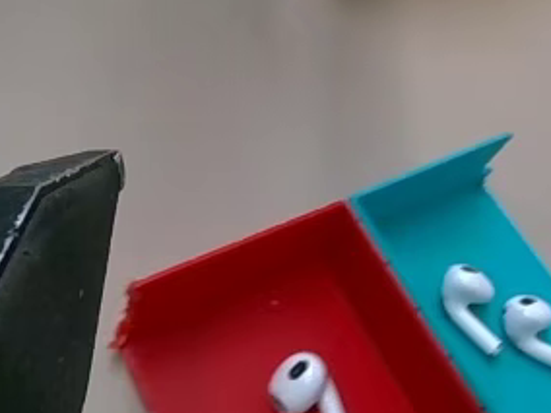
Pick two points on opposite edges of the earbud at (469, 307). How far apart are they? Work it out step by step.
Real size: about 2.5 cm
Edges: (463, 265), (474, 342)
Apparent size = sqrt((474 - 463)^2 + (342 - 265)^2) = 78 px
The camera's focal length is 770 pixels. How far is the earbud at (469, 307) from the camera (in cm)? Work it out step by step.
Distance from the camera = focal length * real size / apparent size = 770 * 2.5 / 78 = 24.7 cm
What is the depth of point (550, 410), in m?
0.24
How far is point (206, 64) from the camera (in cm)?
29.5
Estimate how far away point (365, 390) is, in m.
0.23
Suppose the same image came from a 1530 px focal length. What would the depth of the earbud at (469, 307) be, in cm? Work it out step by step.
Distance from the camera = focal length * real size / apparent size = 1530 * 2.5 / 78 = 49.0 cm
